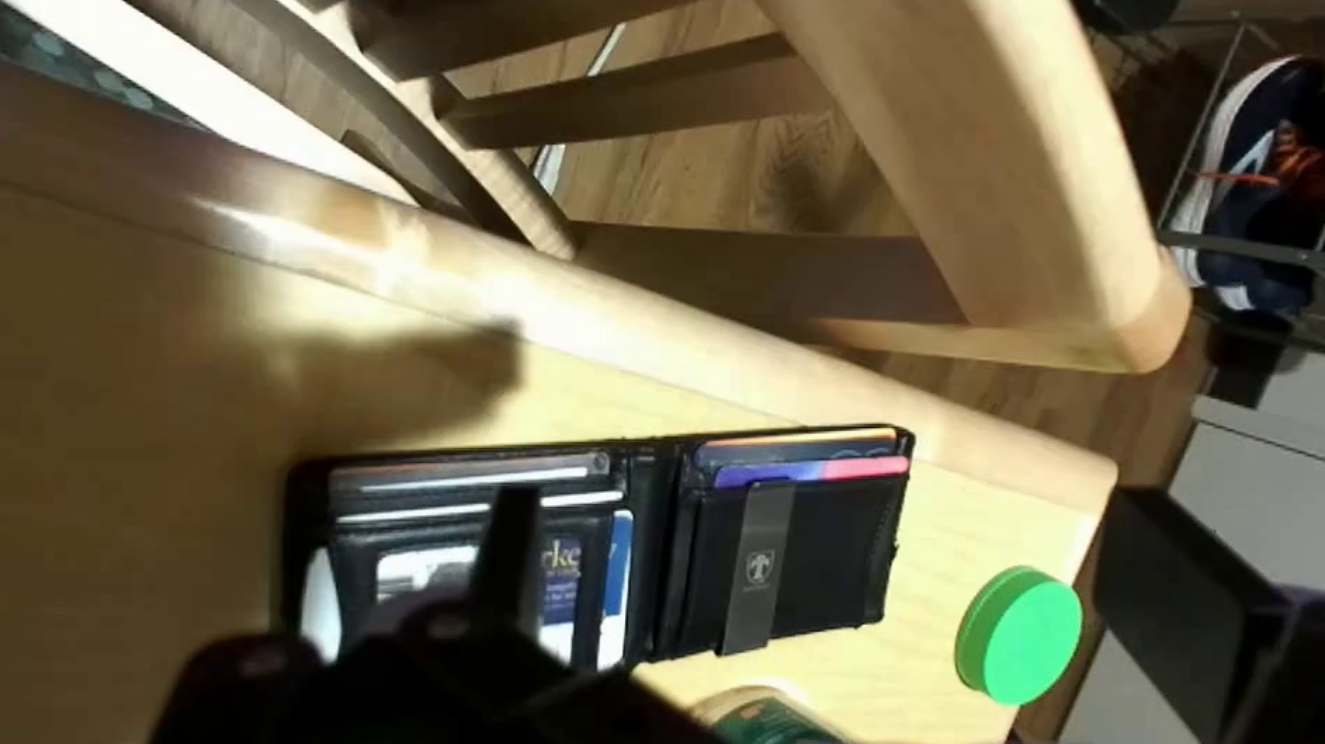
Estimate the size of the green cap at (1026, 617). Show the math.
True span ≈ 6.2 cm
Endpoints: (991, 698), (1046, 572)
Span in the image = √((1046 − 991)² + (698 − 572)²) = 137 px
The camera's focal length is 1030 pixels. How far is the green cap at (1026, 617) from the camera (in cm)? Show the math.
Depth = focal length × true span / span in the image = 1030 × 6.2 / 137 = 46.6 cm
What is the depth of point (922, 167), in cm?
28.6
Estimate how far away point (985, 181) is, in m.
0.276
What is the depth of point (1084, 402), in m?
1.827
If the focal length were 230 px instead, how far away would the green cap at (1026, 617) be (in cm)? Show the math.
Depth = focal length × true span / span in the image = 230 × 6.2 / 137 = 10.4 cm
